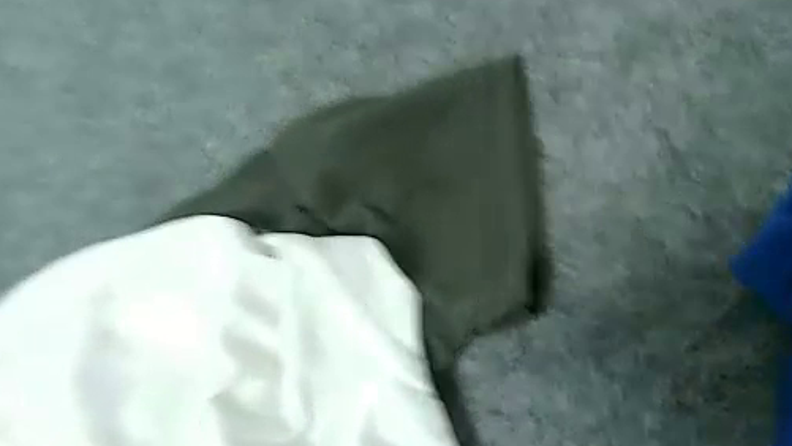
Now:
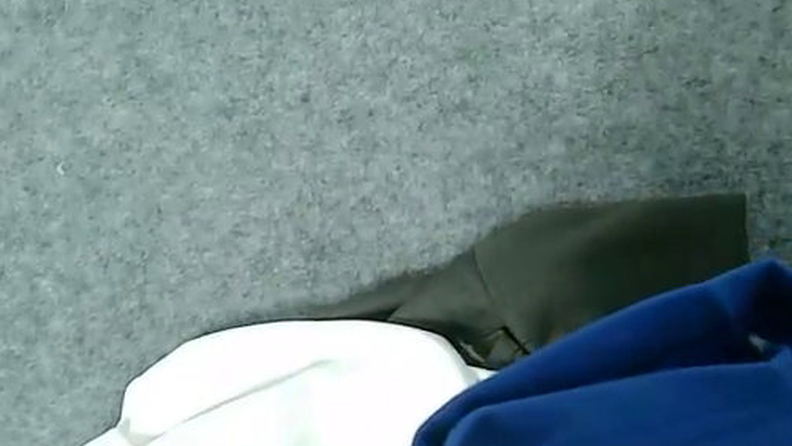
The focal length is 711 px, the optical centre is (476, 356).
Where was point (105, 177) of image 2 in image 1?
out of view
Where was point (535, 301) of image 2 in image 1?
[328, 176]
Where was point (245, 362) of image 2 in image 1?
[75, 289]
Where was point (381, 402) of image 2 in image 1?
[185, 289]
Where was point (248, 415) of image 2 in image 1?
[72, 331]
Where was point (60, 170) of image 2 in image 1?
out of view
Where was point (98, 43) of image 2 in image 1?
out of view
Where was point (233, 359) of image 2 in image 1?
[65, 290]
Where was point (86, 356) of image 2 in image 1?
out of view
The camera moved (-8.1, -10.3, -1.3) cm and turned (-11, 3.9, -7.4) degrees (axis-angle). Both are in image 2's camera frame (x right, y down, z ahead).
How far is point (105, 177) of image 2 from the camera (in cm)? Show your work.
In image 1: out of view, so can't triangulate
Depth by eye ≈ 31.4 cm
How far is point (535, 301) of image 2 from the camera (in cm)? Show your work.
In image 1: (328, 176)
Lens distortion: small
Without the rotation = (328, 176) rotated by (11, -3.9, 7.4) degrees = (300, -6)
Shift in y = -6 - 301 = -307 px
Pixels from centre = -6 - 356 = -362 px
Depth = (focal length · move down - pixels from centre · move ahead) / shift = (711 · (-10.3) - (-362) · (-1.3)) / (-307) = (-7323.3 - 470.6) / (-307) = -7793.9 / (-307) = 25.4 cm
